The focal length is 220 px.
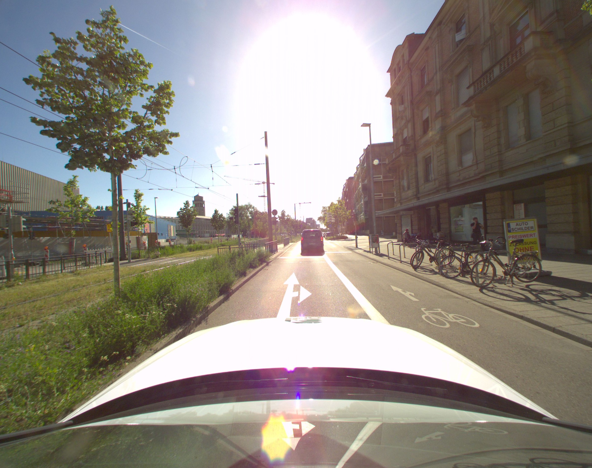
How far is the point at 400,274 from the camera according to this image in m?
7.81

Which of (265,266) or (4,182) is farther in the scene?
(4,182)

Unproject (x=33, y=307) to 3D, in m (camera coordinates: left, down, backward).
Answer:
(6.73, 1.86, -5.58)

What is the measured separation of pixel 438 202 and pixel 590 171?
7599mm

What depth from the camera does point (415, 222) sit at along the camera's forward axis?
20.6 metres

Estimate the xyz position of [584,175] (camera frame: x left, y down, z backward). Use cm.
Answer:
(-1123, -222, -875)

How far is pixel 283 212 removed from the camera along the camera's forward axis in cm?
3690

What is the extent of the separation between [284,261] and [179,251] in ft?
55.6

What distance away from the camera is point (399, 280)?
6.90 m

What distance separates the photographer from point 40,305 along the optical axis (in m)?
5.72

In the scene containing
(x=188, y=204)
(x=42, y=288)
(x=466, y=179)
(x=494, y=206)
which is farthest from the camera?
(x=188, y=204)

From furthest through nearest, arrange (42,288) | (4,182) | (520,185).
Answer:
(4,182) → (520,185) → (42,288)

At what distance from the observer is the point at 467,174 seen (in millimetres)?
14396

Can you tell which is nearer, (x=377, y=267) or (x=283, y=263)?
(x=377, y=267)

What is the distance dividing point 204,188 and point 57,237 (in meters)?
19.1

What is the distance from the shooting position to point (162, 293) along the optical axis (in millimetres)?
4020

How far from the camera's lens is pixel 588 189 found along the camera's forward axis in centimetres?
869

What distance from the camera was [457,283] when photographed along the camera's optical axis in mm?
6019

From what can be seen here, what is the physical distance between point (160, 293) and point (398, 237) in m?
24.1

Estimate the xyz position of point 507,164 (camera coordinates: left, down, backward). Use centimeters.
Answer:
(-1070, -344, -1141)

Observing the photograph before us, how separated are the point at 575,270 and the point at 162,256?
77.6ft

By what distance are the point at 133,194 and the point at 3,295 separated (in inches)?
1074

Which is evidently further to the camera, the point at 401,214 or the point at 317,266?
the point at 401,214
